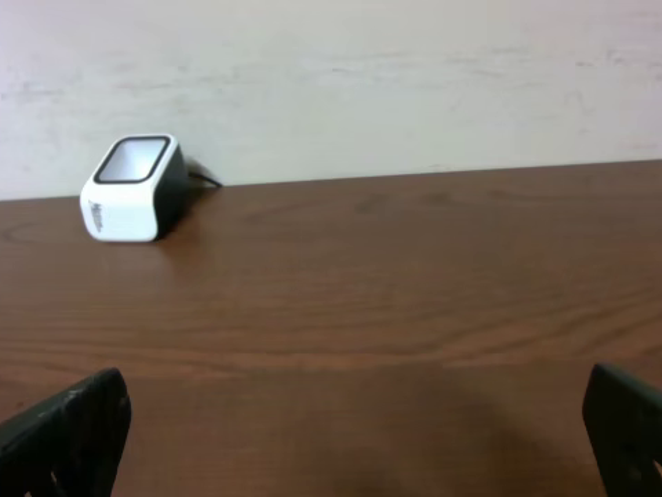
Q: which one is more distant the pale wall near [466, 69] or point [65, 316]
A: The pale wall near [466, 69].
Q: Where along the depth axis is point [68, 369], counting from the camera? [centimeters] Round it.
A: 34 cm.
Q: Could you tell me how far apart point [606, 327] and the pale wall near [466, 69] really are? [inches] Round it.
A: 14 in.
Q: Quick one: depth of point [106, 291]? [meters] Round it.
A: 0.43 m.
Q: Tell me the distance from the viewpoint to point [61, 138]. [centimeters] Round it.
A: 60 cm.
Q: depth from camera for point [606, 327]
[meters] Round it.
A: 0.32 m.
